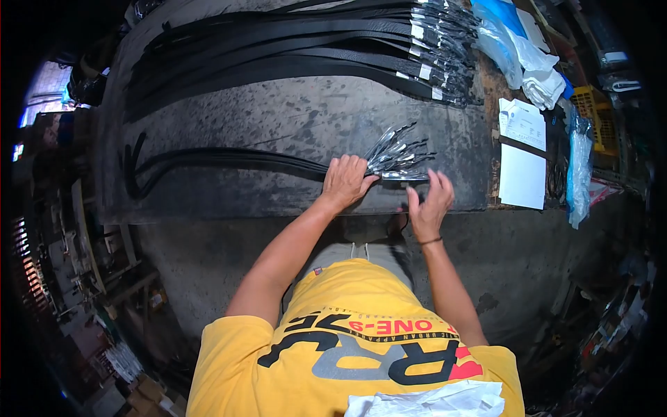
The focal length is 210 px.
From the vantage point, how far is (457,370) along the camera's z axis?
160 millimetres

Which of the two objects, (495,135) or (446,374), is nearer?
(446,374)

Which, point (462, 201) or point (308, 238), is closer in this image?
point (308, 238)

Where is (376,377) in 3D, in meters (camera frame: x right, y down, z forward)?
(0.039, 0.159, 0.158)

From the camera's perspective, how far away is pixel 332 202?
17.68 inches

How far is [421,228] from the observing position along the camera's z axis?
0.415 meters

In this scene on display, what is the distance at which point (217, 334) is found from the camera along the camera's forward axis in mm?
209

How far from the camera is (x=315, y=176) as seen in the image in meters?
0.529

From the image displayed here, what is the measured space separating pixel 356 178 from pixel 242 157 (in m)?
0.324

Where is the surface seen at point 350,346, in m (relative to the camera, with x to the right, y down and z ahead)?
(0.015, 0.142, 0.194)

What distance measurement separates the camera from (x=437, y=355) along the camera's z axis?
18.4cm

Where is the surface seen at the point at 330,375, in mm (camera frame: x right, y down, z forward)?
(-5, 154, 160)

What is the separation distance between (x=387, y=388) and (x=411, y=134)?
19.94 inches

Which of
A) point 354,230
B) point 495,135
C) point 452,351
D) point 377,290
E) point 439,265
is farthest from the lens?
point 354,230

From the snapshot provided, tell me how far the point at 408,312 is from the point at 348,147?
0.391 metres

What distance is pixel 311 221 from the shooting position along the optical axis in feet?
1.357

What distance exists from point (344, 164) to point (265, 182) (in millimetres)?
224

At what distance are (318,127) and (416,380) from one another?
1.745ft

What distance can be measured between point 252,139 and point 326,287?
1.382 ft

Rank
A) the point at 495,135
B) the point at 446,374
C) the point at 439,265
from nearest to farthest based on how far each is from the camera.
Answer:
the point at 446,374
the point at 439,265
the point at 495,135

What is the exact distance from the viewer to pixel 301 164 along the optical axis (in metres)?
0.524

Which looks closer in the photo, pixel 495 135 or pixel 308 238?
pixel 308 238

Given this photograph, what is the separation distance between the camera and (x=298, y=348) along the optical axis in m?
0.189
